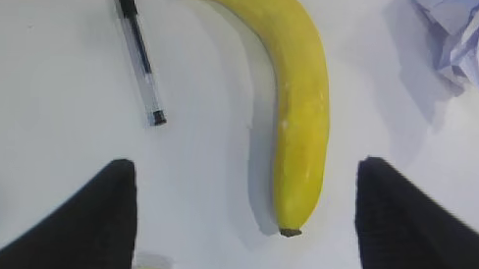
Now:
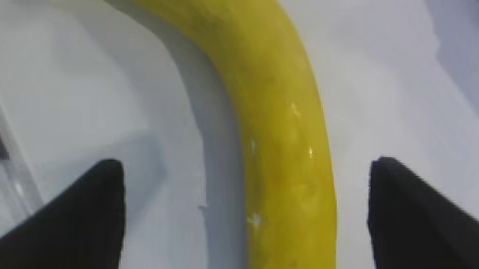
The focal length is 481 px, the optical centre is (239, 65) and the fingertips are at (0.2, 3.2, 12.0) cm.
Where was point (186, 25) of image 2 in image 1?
[257, 19]
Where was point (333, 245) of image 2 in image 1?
[326, 146]
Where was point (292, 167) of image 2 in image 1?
[309, 97]
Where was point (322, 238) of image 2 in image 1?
[321, 138]
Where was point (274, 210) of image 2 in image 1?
[296, 118]
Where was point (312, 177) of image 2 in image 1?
[320, 106]
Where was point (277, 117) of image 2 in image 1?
[302, 70]
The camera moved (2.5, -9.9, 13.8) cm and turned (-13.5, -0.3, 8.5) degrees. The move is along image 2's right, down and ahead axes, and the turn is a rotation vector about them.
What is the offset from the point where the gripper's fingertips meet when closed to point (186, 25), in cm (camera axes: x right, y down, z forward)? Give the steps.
Match in image 1: (257, 19)
Lens distortion: small
Without the rotation = (257, 19) rotated by (13.5, 0.3, -8.5) degrees = (244, -102)
Disparity in y = -102 - 25 = -127 px
Pixels from centre = -102 - 65 = -167 px
Depth = (focal length * move down - pixels from centre * move ahead) / disparity = (481 * (-9.9) - (-167) * 13.8) / (-127) = (-4761.9 - (-2304.6)) / (-127) = -2457.3 / (-127) = 19.3 cm
Right of the camera = (x - centre x) * depth / focal length = (186 - 239) * 19.3 / 481 = -2.1 cm
Down from the camera = (y - centre y) * depth / focal length = (25 - 65) * 19.3 / 481 = -1.6 cm
From the fingertips = (right, down, depth) - fingertips = (-2.1, -1.6, 19.3) - (0.2, 3.2, 12.0) = (-2.3, -4.8, 7.3) cm
Would closing now pinch that exact spot? no
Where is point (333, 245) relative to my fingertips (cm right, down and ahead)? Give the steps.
Match in image 1: (326, 146)
Lens distortion: small
Without the rotation = (326, 146) rotated by (13.5, 0.3, -8.5) degrees = (330, 18)
Disparity in y = 18 - 245 = -227 px
Pixels from centre = 18 - 65 = -47 px
Depth = (focal length * move down - pixels from centre * move ahead) / disparity = (481 * (-9.9) - (-47) * 13.8) / (-227) = (-4761.9 - (-648.6)) / (-227) = -4113.3 / (-227) = 18.1 cm
Right of the camera = (x - centre x) * depth / focal length = (333 - 239) * 18.1 / 481 = 3.5 cm
Down from the camera = (y - centre y) * depth / focal length = (245 - 65) * 18.1 / 481 = 6.8 cm
From the fingertips = (right, down, depth) - fingertips = (3.5, 6.8, 18.1) - (0.2, 3.2, 12.0) = (3.3, 3.6, 6.1) cm
Would closing now pinch that exact spot? no
